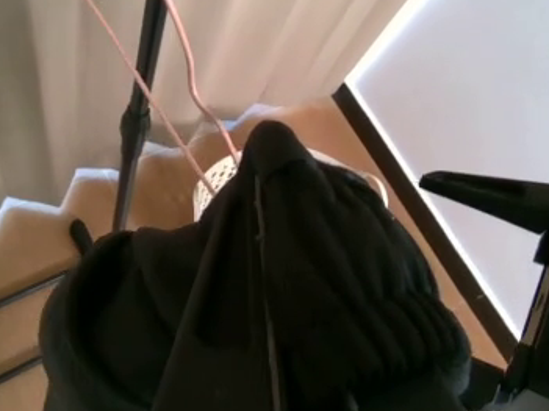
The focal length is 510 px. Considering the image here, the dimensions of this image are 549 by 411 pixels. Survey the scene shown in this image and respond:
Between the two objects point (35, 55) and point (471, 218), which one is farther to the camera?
point (471, 218)

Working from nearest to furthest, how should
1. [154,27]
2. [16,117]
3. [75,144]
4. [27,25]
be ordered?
[154,27]
[27,25]
[16,117]
[75,144]

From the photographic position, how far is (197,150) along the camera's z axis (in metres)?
1.545

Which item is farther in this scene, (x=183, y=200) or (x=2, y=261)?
(x=183, y=200)

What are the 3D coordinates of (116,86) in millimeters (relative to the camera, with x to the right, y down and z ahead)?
(-331, -247, 1043)

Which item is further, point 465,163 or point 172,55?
point 465,163

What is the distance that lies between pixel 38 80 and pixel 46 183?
0.426 m

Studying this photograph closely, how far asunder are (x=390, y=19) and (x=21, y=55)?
103.2 cm

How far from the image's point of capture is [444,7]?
1.332 metres

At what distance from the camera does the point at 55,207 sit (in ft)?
4.295

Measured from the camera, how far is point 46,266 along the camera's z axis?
4.048 feet

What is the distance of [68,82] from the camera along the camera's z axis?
0.945 metres

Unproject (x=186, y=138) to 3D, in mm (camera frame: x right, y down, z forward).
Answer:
(-261, -197, 1482)

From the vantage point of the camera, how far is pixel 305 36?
4.264 ft

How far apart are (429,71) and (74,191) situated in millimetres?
1024

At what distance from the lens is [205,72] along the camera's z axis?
1188mm

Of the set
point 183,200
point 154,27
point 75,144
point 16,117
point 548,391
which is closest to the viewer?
point 548,391

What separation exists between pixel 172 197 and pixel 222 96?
0.324 m

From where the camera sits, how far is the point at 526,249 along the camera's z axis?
143.4 cm

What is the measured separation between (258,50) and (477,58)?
0.549m

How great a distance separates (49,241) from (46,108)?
424mm

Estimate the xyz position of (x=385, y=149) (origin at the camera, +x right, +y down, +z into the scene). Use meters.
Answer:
(0.355, -0.184, 1.704)

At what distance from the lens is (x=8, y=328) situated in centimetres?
113.9
